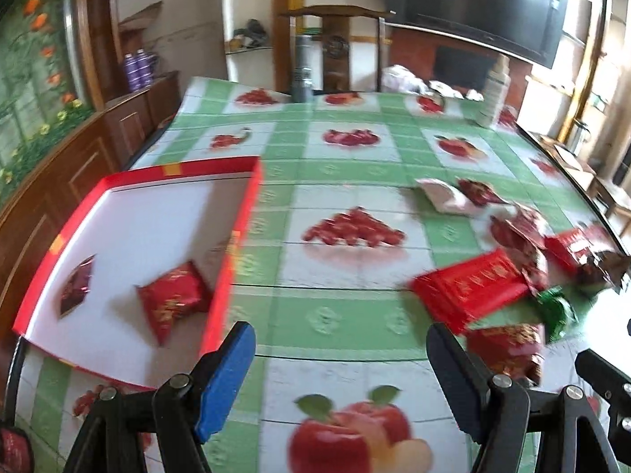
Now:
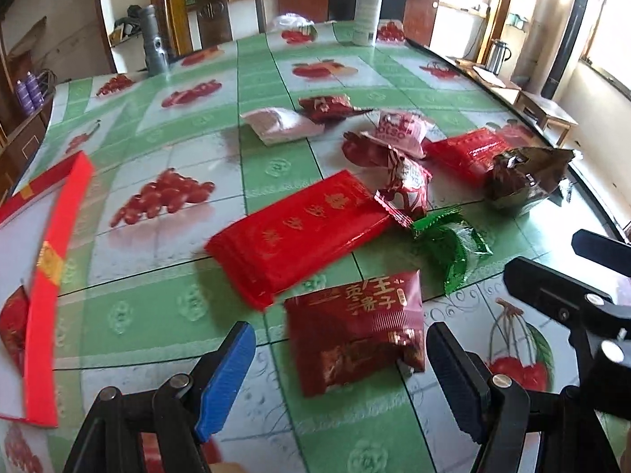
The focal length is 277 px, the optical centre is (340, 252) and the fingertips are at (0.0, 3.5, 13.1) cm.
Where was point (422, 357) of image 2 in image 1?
[540, 374]
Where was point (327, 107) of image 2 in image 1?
[486, 195]
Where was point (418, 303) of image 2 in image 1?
[543, 343]
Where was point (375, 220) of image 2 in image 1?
[521, 288]
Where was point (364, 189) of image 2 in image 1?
[513, 265]
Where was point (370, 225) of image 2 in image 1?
[519, 292]
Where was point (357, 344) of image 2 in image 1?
[512, 360]
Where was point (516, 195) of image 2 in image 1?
[596, 285]
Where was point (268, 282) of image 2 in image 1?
[465, 316]
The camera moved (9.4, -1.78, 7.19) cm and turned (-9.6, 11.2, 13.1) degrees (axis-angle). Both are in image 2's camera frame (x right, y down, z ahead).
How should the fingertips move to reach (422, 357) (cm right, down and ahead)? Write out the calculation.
Same point in image 1: (540, 374)
Lens distortion: too large to triangulate
Depth ≈ 12.0 cm
Right of the camera ≈ 3.9 cm
Down from the camera ≈ 5.0 cm
Offset = (right, down, depth) - fingertips = (3.9, 5.0, 12.0) - (0.0, 3.5, 13.1) = (3.9, 1.5, -1.1) cm
Between the fingers? maybe
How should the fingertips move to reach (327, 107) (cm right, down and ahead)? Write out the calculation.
Same point in image 1: (486, 195)
Lens distortion: too large to triangulate
Depth ≈ 20.5 cm
Right of the camera ≈ -1.1 cm
Down from the camera ≈ -11.9 cm
Offset = (right, down, depth) - fingertips = (-1.1, -11.9, 20.5) - (0.0, 3.5, 13.1) = (-1.1, -15.4, 7.4) cm
Between the fingers? no
